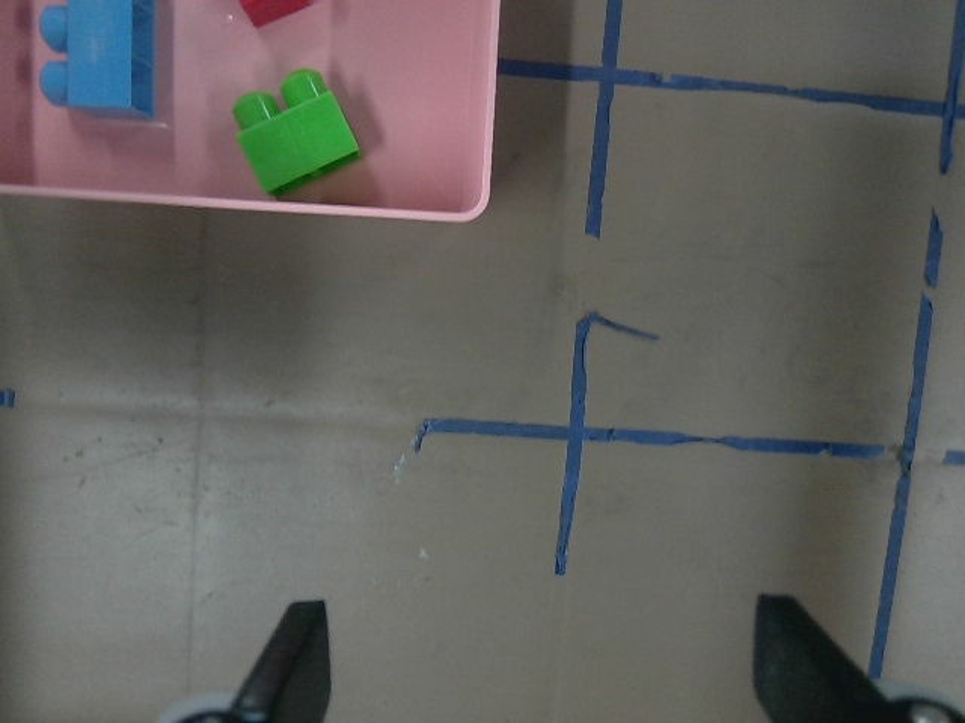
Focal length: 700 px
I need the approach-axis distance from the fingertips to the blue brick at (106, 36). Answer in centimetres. 26.8
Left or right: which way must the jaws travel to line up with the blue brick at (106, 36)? left
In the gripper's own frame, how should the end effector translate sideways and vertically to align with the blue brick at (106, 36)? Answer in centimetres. 23.2 to the left, then 21.8 up
